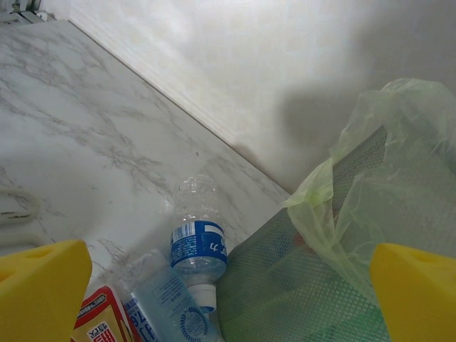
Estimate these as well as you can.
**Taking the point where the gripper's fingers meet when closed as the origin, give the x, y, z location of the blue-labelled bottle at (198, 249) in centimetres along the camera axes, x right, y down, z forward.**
-3.1, 5.5, 19.9

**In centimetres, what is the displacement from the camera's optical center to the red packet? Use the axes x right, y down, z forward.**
-8.9, 10.9, 19.9

